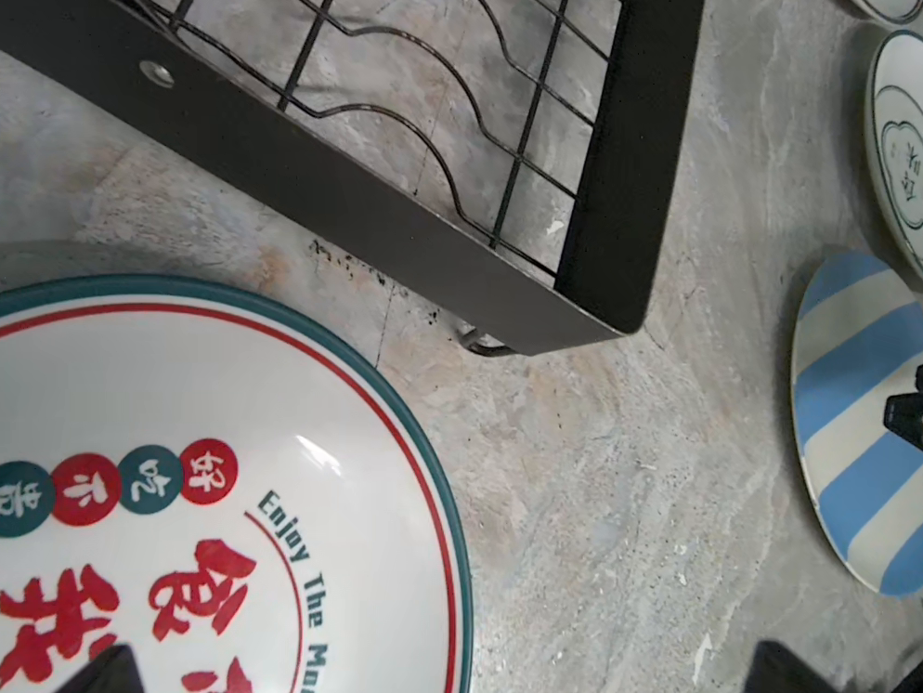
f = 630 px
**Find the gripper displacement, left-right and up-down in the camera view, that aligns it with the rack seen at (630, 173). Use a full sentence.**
Aiming the tool tip at the rack seen at (630, 173) without moving forward requires 7.5 centimeters to the right and 2.4 centimeters up.

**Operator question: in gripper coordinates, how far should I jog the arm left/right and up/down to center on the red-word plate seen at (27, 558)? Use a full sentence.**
In the tool frame, pointing the fingers straight at the red-word plate seen at (27, 558) calls for a shift of 10.9 centimeters to the left and 4.2 centimeters down.

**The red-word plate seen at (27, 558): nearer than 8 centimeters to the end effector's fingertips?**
nope

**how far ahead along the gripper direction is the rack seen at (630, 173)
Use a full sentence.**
Looking down the gripper's axis, the fingertips are behind the rack seen at (630, 173) by 17.4 centimeters.

